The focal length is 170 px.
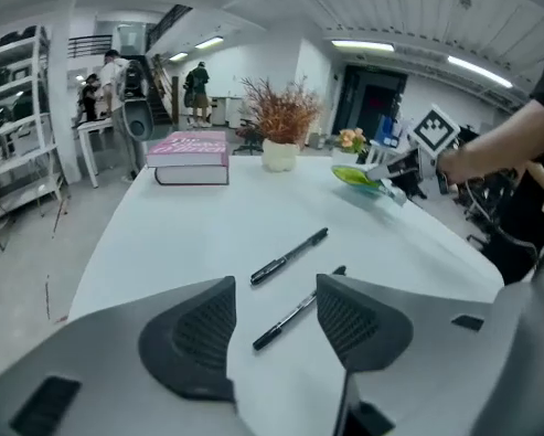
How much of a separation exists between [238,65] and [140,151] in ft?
10.178

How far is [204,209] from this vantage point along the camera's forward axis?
0.919 ft

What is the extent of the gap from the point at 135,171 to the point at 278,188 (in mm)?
2139

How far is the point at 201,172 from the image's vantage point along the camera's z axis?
32.4 cm

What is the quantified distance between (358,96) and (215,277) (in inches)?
213.59

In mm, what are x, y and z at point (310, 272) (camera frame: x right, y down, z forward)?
(48, 69, 206)

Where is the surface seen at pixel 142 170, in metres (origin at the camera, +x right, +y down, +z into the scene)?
(-0.347, -0.119, 0.368)

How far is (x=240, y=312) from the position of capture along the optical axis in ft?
0.513

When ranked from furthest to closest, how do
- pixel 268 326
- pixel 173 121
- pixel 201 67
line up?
pixel 173 121, pixel 201 67, pixel 268 326

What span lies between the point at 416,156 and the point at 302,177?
0.281 m

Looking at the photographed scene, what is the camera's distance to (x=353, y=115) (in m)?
3.925

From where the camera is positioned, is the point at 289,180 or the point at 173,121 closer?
the point at 289,180

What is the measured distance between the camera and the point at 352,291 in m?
0.071

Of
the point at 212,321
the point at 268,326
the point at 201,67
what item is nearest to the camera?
the point at 212,321

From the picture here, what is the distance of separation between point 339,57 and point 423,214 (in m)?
4.841

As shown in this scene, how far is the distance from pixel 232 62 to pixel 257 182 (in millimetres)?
4421

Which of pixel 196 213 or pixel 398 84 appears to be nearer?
pixel 196 213

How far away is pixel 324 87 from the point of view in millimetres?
3112

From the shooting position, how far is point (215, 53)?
9.593ft

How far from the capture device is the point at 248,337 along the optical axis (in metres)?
0.138

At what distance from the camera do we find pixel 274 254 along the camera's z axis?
0.224 meters

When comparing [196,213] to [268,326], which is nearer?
[268,326]

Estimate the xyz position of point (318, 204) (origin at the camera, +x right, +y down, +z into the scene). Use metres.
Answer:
(0.097, -0.027, 0.339)
